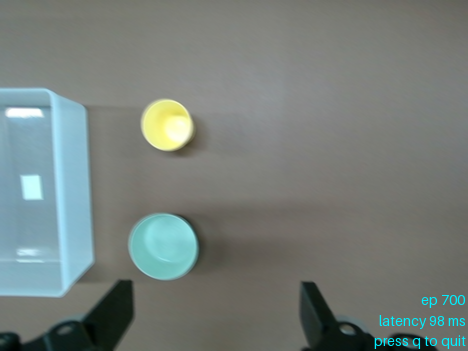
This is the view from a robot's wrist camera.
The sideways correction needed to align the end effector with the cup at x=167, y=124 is 113mm to the left.
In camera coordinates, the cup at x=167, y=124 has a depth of 502mm.
